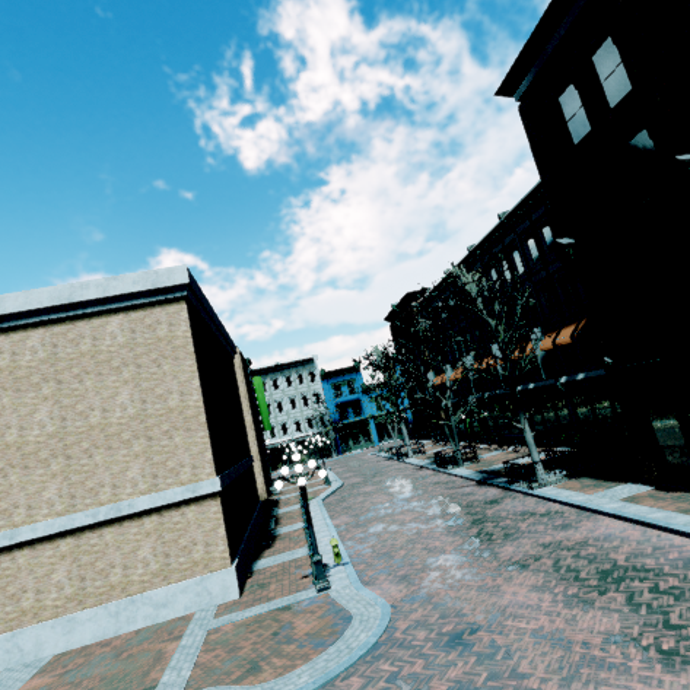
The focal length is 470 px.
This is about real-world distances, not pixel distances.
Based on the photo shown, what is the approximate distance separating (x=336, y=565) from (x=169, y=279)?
10.6 meters

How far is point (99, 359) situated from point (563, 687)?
14390 mm

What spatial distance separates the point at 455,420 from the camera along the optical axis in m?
28.4

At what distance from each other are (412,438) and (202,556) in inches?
1942

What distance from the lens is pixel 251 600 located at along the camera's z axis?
1376 centimetres

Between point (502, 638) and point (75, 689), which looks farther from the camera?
point (75, 689)

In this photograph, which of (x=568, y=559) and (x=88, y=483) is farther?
(x=88, y=483)

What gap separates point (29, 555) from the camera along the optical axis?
1395 cm

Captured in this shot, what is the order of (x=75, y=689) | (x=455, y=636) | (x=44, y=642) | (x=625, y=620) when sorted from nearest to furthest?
(x=625, y=620) → (x=455, y=636) → (x=75, y=689) → (x=44, y=642)

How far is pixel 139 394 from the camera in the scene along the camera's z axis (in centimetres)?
1503

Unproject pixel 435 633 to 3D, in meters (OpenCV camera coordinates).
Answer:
(1.80, 5.65, 9.33)

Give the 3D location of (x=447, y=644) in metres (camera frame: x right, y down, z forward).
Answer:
(1.93, 5.55, 8.85)

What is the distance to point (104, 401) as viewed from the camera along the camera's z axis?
48.8ft

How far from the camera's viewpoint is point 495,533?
14476mm

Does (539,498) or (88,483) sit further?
(539,498)

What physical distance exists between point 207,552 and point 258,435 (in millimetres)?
26299

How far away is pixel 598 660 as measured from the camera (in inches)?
284

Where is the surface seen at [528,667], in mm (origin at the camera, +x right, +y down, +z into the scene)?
(2939, 5100, 7492)

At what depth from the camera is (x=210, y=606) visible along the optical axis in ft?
46.3

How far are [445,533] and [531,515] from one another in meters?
2.88

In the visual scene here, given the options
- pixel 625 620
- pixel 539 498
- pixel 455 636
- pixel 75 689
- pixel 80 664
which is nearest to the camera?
pixel 625 620

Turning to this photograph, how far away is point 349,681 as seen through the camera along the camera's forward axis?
8.46 m

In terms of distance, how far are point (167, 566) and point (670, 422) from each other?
612 inches
